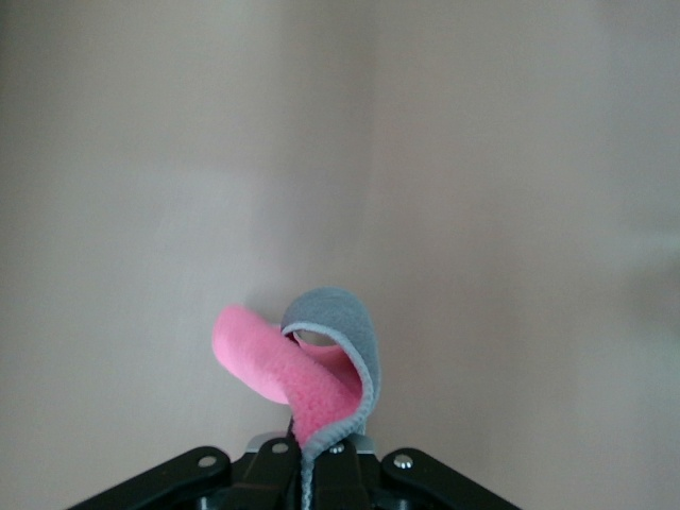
1. Say the depth of the surface at x=591, y=105. No need to be exact.
Looking through the camera, the surface at x=591, y=105 is about 556 millimeters away.
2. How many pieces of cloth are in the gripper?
one
3. Give the depth of the towel located at x=309, y=376 relative to the camera. No need to be exact.
The z-distance from the camera to the towel located at x=309, y=376 is 177 millimeters.
4. Roughly how far is the surface at x=327, y=159 from the towel located at x=309, y=376 in the actual scene? No need to be exact.
As the crow flies, the surface at x=327, y=159 to the towel located at x=309, y=376 is 350 millimeters.
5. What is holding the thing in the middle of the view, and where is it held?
The black gripper is holding the cloth between its fingers.
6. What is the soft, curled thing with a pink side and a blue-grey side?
a folded piece of cloth
